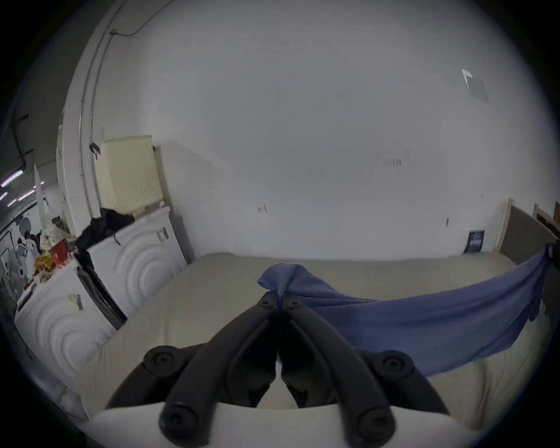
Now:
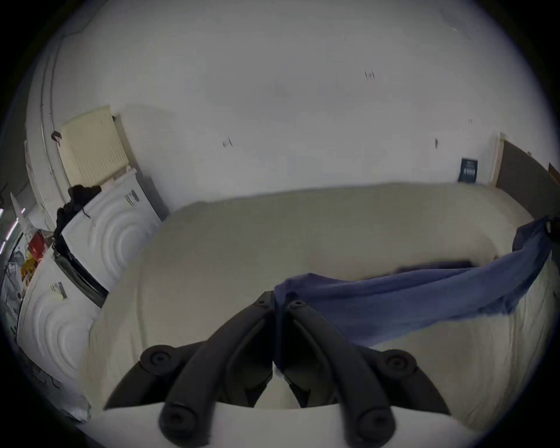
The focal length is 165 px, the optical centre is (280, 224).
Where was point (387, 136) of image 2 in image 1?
[404, 220]
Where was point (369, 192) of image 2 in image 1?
[382, 271]
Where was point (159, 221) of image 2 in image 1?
[185, 264]
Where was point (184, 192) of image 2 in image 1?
[212, 241]
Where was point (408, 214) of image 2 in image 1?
[412, 295]
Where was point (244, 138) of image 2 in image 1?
[279, 209]
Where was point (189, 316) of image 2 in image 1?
hidden
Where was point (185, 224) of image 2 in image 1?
[214, 275]
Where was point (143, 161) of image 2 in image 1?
[177, 200]
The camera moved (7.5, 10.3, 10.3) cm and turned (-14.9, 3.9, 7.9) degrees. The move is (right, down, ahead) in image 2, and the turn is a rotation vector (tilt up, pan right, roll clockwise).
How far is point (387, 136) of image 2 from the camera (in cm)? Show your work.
Same point in image 1: (404, 220)
Lens distortion: too large to triangulate
Estimated depth: about 53.2 cm
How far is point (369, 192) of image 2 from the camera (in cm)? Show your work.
Same point in image 1: (382, 271)
Lens distortion: too large to triangulate
Estimated depth: about 58.4 cm
